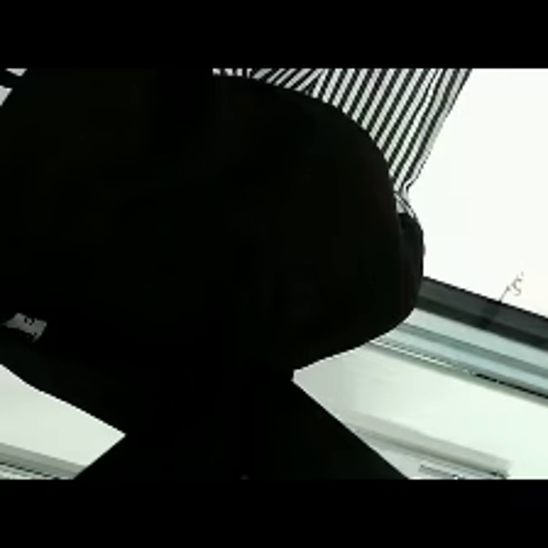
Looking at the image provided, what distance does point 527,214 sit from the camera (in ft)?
1.374

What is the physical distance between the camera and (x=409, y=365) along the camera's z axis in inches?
18.57

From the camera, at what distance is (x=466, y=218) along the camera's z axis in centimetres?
42.3

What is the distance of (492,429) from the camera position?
0.493 metres

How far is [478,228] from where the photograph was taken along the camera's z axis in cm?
42.6

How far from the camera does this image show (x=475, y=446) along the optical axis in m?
0.500

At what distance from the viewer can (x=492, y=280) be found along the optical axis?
0.441m

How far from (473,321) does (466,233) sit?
0.247ft

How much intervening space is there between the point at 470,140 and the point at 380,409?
9.06 inches

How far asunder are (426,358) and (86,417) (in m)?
0.299

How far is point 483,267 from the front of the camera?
437 mm

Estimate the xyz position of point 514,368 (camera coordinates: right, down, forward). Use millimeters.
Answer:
(232, 54, 470)

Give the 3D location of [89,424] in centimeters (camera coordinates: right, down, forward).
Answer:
(-13.3, 10.8, 50.3)

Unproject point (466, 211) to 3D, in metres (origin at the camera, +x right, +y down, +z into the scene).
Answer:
(0.172, -0.069, 0.421)

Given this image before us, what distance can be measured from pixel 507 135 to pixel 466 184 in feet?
0.136

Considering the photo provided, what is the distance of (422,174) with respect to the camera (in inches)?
16.18

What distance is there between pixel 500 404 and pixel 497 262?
0.130 metres

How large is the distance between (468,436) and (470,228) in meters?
0.190
